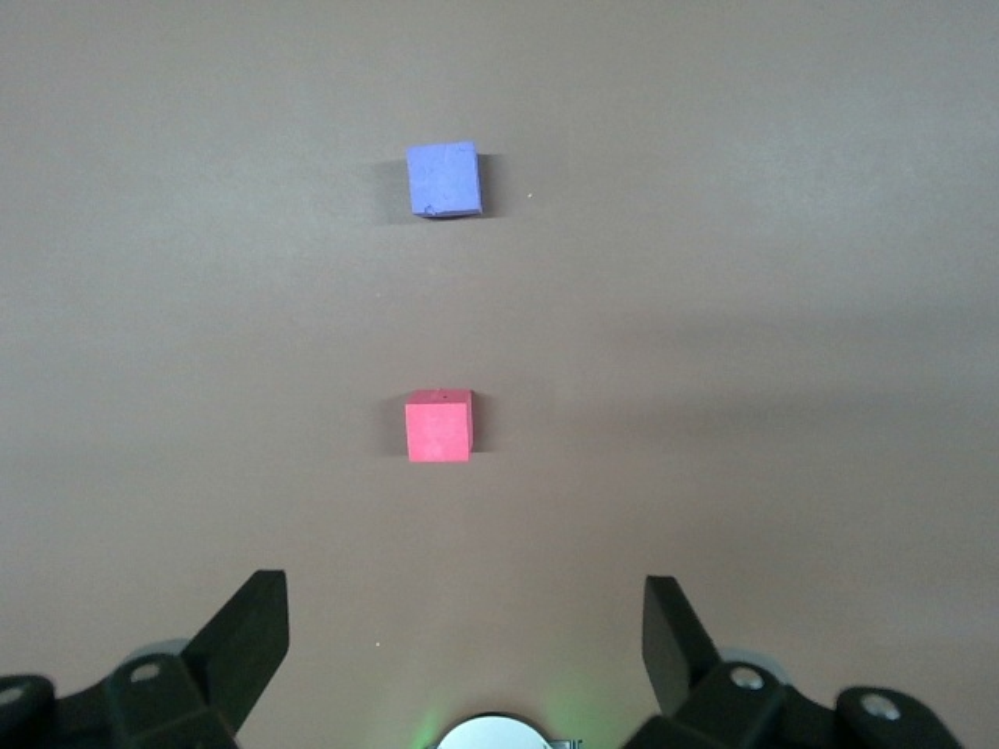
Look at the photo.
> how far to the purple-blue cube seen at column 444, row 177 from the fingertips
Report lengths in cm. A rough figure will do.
45 centimetres.
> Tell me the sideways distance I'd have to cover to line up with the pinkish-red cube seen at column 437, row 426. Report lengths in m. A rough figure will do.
Left 0.06 metres.
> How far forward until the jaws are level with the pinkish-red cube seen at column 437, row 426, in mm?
425 millimetres.
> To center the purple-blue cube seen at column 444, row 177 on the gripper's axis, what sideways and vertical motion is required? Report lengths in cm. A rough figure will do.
Left 4 centimetres / up 21 centimetres.
